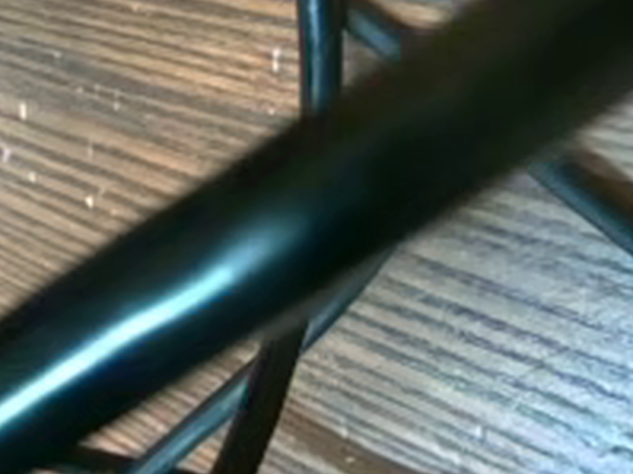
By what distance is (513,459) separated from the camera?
148 millimetres

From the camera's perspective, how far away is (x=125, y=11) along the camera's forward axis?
15.3 cm

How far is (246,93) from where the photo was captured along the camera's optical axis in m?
0.15

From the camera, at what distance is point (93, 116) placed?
0.17m

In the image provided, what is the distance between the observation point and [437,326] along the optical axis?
0.15m

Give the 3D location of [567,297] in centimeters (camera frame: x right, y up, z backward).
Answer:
(2.8, -0.7, -13.5)

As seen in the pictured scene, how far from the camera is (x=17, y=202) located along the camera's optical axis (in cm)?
18.3

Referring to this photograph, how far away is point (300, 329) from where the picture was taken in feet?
0.49

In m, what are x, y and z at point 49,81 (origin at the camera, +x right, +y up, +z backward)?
(-0.044, 0.026, -0.167)

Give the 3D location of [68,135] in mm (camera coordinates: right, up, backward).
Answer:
(-41, 17, -170)

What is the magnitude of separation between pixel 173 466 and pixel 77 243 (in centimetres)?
4.1

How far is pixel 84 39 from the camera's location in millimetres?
159

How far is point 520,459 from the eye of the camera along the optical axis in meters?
0.15
